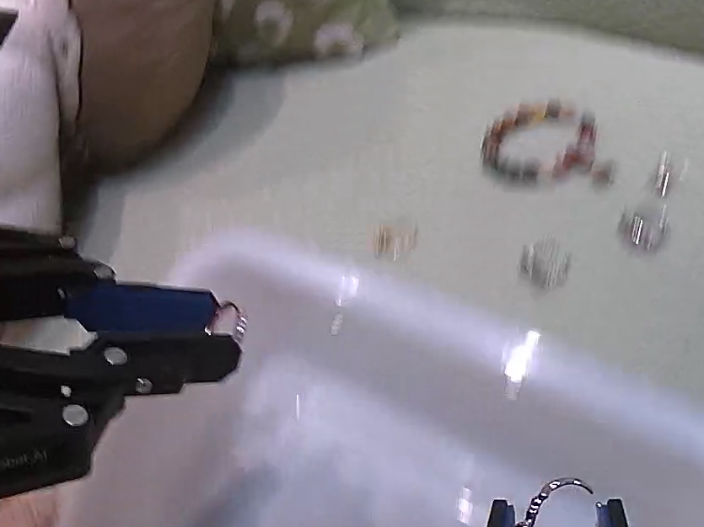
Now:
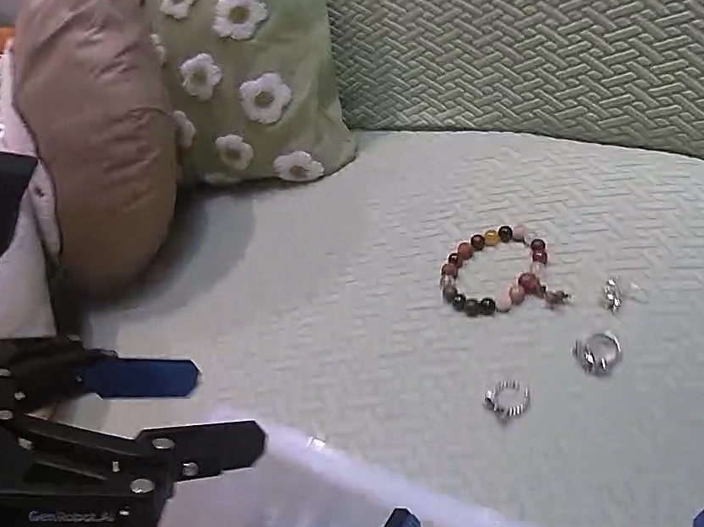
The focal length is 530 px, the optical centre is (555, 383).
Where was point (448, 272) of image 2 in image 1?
[491, 139]
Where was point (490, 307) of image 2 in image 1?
[532, 178]
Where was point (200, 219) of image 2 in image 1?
[225, 94]
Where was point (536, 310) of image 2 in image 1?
[581, 187]
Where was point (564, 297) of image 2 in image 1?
[610, 177]
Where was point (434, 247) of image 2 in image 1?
[477, 122]
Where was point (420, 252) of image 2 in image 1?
[462, 125]
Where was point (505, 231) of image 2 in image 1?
[553, 107]
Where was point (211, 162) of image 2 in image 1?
[247, 35]
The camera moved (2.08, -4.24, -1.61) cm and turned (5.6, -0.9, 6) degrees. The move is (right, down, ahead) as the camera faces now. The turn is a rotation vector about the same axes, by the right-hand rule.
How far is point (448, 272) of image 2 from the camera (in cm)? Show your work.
Match in image 1: (491, 139)
Lens distortion: too large to triangulate
Estimated depth ≈ 33.3 cm
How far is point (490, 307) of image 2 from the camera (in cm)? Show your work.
Match in image 1: (532, 178)
Lens distortion: too large to triangulate
Estimated depth ≈ 31.6 cm
